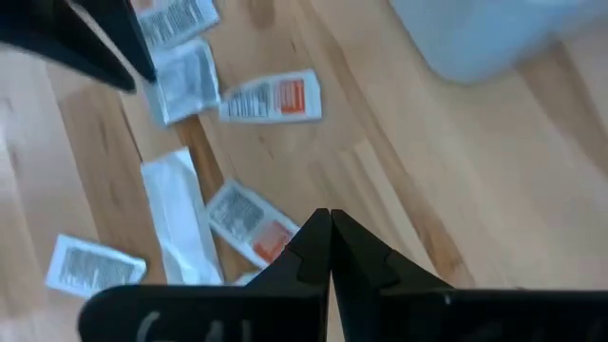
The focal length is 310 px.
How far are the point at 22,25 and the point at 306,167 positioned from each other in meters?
0.14

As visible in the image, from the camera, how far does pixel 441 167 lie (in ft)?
0.57

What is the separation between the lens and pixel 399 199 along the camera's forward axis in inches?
6.83

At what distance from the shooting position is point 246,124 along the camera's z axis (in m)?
0.19

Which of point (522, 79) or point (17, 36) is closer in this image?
point (17, 36)

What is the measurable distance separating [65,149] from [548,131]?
0.978 feet

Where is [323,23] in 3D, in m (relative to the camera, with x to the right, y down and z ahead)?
(0.011, -0.096, 0.195)

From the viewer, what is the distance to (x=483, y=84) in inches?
6.98

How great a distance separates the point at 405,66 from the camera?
185 mm

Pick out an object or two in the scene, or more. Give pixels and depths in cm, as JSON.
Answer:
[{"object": "red-printed packet", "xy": [249, 223], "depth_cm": 18.0}, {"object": "long strip wrapper", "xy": [175, 223], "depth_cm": 18.6}]

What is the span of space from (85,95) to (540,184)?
11.33 inches

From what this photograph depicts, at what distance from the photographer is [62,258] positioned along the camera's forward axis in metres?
0.19

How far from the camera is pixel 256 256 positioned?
0.18 metres

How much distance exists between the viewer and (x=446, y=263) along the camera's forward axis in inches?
6.51

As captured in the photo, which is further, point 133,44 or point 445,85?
point 445,85

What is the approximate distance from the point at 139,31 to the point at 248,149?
83 mm

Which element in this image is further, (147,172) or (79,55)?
(147,172)

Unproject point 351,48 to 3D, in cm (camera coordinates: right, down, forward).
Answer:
(2.8, -7.7, 19.0)
